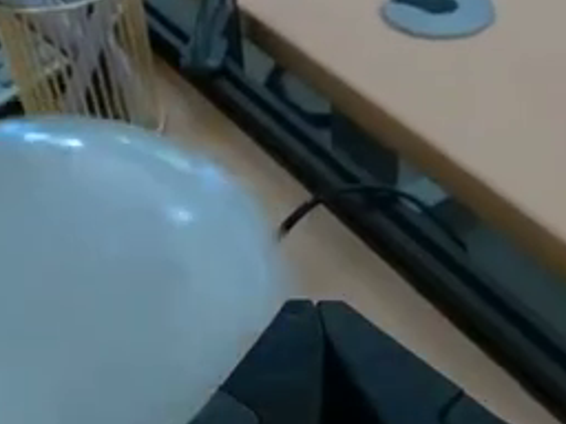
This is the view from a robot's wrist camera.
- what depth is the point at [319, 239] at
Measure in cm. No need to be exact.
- 35 centimetres
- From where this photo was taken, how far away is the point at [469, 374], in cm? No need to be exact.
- 30 centimetres
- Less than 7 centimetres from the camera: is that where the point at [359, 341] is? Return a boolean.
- False
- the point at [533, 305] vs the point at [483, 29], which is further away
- The point at [483, 29]
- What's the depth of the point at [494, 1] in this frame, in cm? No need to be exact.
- 50 centimetres
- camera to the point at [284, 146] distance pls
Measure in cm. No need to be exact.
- 38 centimetres
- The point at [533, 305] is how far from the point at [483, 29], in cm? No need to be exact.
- 24 centimetres
